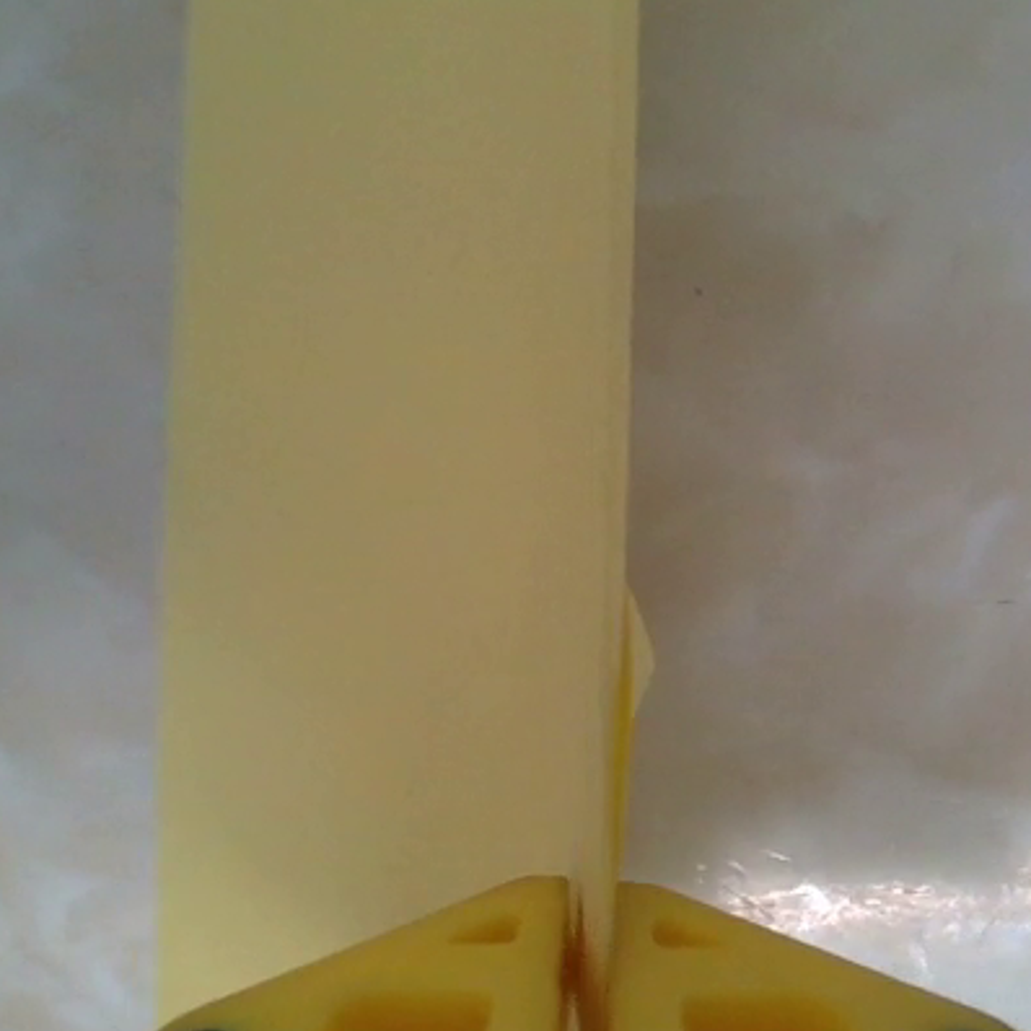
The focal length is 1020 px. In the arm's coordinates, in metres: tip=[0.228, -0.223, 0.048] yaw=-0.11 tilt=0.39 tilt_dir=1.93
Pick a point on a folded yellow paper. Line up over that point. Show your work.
Folded yellow paper: pixel (400, 449)
Spot straight below the gripper: (638, 794)
Gap right in the image ≈ -0.031 m
Gap up in the image ≈ 0.044 m
Image right, in the arm's axes = (cos(yaw), sin(yaw)) = (cos(-0.11), sin(-0.11)) = (0.994, -0.110)
Image up, in the arm's axes = (-sin(yaw), cos(yaw)) = (0.110, 0.994)
Move = gap right × image right + gap up × image up = -0.031 × (0.994, -0.110) + 0.044 × (0.110, 0.994) = (-0.026, 0.047) m
New position = tip + move = (0.228, -0.223) + (-0.026, 0.047) = (0.202, -0.176) m
Distance to move = √((-0.026)² + 0.047²) = 0.054 m
Lined up before the move (within 0.02 m)? 0.054 ≥ 0.02, so no
